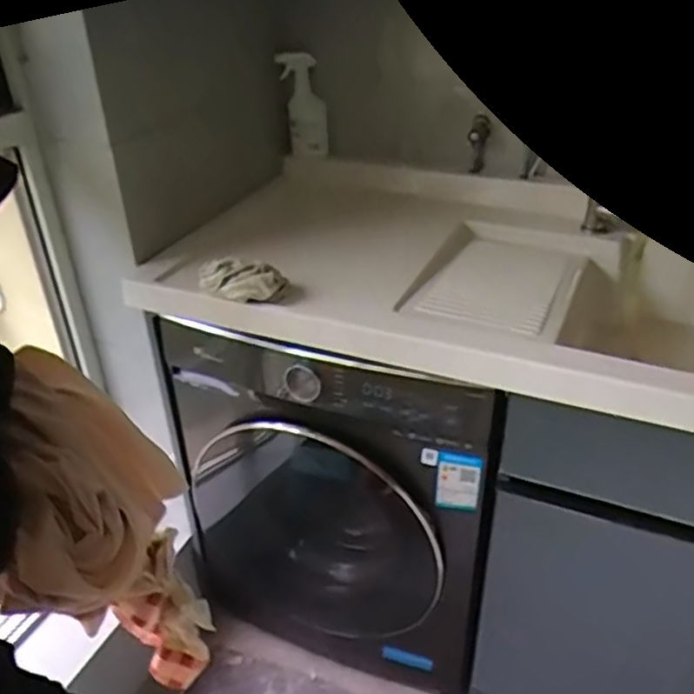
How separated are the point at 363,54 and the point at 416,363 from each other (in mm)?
812

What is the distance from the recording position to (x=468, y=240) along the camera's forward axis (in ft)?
4.080

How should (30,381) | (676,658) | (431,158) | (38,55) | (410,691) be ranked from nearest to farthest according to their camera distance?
(30,381) < (38,55) < (676,658) < (410,691) < (431,158)

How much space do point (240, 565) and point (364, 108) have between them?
3.442ft

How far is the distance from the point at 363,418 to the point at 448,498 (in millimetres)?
184

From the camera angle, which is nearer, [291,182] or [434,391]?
[434,391]

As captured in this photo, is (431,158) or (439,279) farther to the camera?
(431,158)

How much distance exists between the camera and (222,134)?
1300mm

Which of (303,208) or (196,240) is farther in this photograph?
(303,208)

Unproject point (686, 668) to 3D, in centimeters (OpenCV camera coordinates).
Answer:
(59.4, 56.2, 117.3)

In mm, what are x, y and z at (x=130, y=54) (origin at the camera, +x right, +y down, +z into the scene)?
(-333, -451, 1034)

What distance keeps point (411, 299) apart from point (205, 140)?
21.11 inches

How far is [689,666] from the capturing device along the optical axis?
1169mm

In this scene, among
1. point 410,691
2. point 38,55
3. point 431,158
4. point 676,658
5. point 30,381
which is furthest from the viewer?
point 431,158

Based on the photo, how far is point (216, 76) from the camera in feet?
4.097

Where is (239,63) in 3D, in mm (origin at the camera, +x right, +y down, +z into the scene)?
(-208, -550, 1300)

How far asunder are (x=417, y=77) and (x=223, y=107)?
518mm

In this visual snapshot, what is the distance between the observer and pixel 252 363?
1.191m

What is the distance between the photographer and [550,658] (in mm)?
1255

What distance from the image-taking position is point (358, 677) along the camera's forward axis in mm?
1383

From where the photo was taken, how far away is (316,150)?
1.449 metres

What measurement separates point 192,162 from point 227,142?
0.110 m

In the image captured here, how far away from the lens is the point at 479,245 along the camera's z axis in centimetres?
122.7
